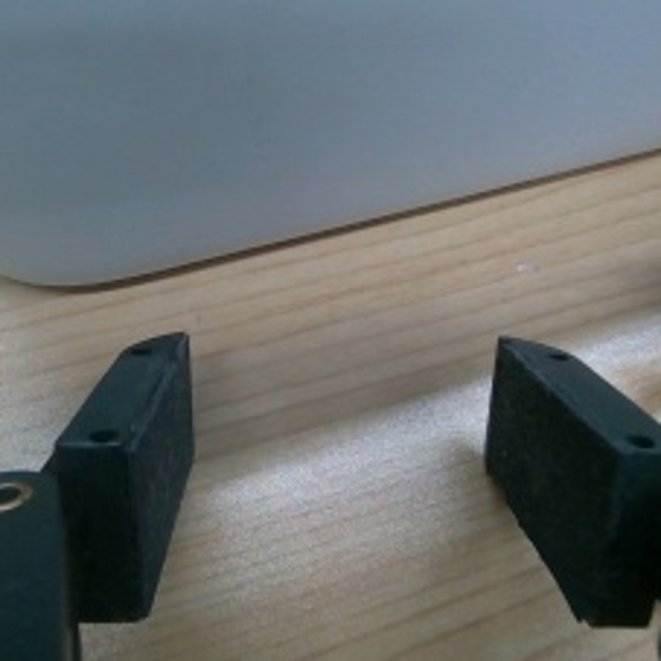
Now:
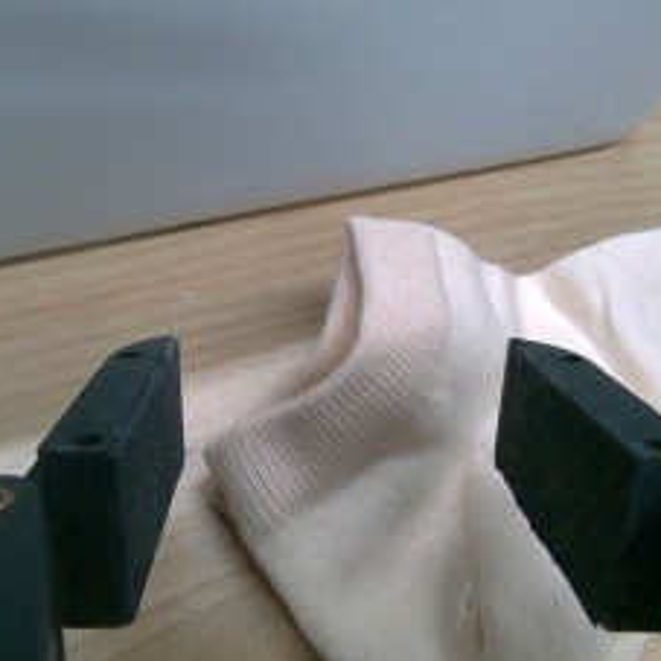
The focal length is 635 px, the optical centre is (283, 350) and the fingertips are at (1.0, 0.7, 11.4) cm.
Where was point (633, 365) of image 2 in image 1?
out of view
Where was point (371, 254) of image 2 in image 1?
out of view
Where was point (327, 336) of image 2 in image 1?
out of view
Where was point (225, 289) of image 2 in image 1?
[566, 262]
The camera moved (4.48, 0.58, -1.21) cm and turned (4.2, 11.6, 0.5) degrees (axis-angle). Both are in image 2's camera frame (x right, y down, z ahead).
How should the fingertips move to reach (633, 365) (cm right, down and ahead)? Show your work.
In image 1: out of view, so can't triangulate
Depth by eye ≈ 14.8 cm
Right of the camera = (x − centre x) × depth ÷ focal length = (633 − 283) × 14.8 ÷ 635 = 8.2 cm
Down from the camera = (y − centre y) × depth ÷ focal length = (365 − 350) × 14.8 ÷ 635 = 0.3 cm
From the fingertips = (right, down, depth) − fingertips = (8.2, 0.3, 14.8) − (1.0, 0.7, 11.4) = (7.2, -0.4, 3.4) cm
If I closed now, would that point be between the fingertips? no
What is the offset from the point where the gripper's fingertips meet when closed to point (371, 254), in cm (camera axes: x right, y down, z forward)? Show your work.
In image 1: out of view, so can't triangulate
Depth by eye ≈ 12.2 cm
Right of the camera = (x − centre x) × depth ÷ focal length = (371 − 283) × 12.2 ÷ 635 = 1.7 cm
Down from the camera = (y − centre y) × depth ÷ focal length = (254 − 350) × 12.2 ÷ 635 = -1.8 cm
From the fingertips = (right, down, depth) − fingertips = (1.7, -1.8, 12.2) − (1.0, 0.7, 11.4) = (0.7, -2.5, 0.8) cm
If I closed now, would that point be between the fingertips? no
